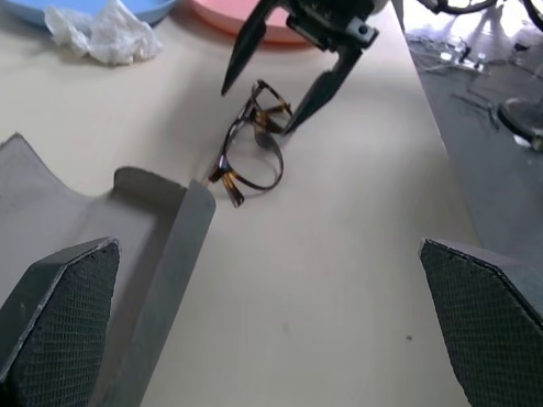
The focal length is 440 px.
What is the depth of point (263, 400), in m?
0.178
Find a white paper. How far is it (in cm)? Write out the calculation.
Location: (113, 36)
Opposite edges: (55, 41), (148, 26)
Size in the image = √((148 − 55)² + (41 − 26)²) = 94 px
True size ≈ 8.2 cm
Depth = focal length × true size / size in the image = 440 × 8.2 / 94 = 38.4 cm
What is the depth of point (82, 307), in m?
0.080
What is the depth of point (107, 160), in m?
0.276
